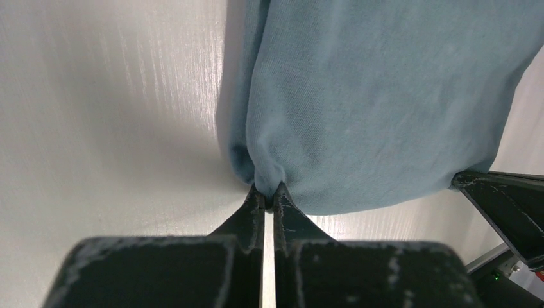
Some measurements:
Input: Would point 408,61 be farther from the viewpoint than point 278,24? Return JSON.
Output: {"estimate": true}
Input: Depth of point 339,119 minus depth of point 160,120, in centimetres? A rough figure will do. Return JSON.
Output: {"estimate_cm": 4}
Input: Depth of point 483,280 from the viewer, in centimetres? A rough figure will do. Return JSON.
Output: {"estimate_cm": 40}
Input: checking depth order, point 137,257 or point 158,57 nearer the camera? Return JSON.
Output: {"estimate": "point 137,257"}
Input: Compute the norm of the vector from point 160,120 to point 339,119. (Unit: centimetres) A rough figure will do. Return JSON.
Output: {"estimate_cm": 9}
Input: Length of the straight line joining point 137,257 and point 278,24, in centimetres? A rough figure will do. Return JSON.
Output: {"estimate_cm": 11}
